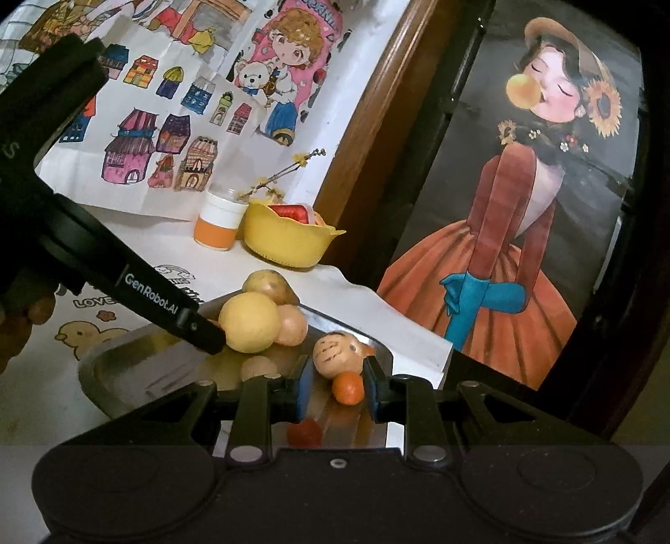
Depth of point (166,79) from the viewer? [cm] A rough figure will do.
32 cm.
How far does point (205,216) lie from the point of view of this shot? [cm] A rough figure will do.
50 cm.
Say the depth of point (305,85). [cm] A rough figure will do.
58 cm.
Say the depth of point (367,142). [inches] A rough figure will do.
27 in.
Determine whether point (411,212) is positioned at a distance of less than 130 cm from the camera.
Yes.
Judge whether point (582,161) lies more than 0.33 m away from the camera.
Yes.
